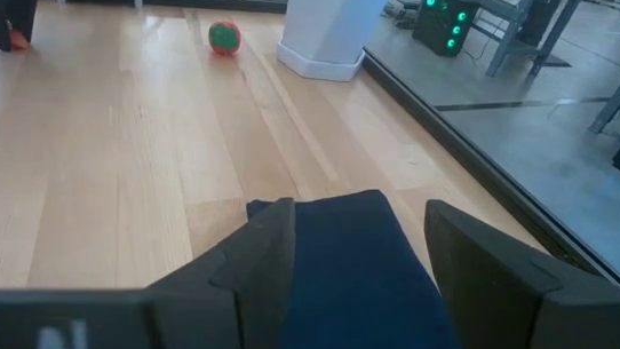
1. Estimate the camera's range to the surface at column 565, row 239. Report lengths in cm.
31.4 cm.
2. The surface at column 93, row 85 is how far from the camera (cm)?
40.6 cm.
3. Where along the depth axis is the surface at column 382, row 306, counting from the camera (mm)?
239 mm.
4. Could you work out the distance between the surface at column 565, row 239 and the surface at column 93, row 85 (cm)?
48.9 cm.
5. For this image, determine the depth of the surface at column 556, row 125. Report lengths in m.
2.441 m.
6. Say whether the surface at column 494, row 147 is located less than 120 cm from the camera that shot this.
Nope.
